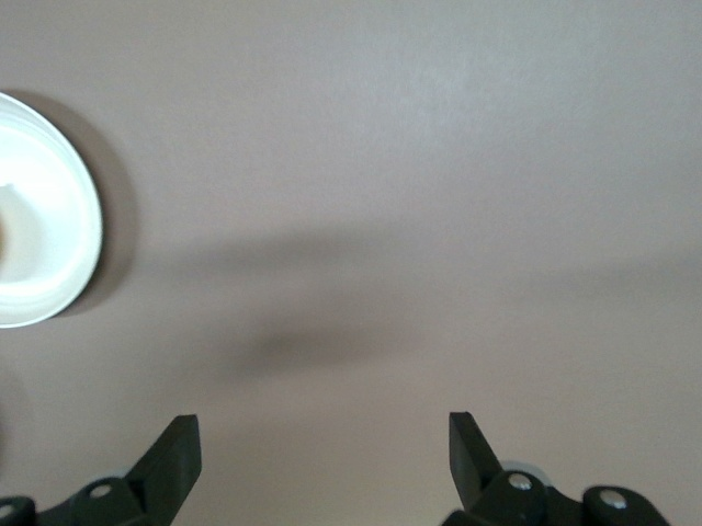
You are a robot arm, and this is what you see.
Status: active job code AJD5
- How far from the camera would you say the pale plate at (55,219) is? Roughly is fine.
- 353 mm
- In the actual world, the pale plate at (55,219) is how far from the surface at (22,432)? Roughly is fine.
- 223 mm
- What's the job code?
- AJD5
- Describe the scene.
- A camera looks at a mostly bare, greyish surface with soft shadows across it. A round white dish is cut off by the left edge, and two black gripper fingers reach in from the bottom.
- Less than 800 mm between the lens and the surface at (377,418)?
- Yep
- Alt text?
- A gripper's two black fingers over a plain greyish surface, with a round white dish partly in view at the left.
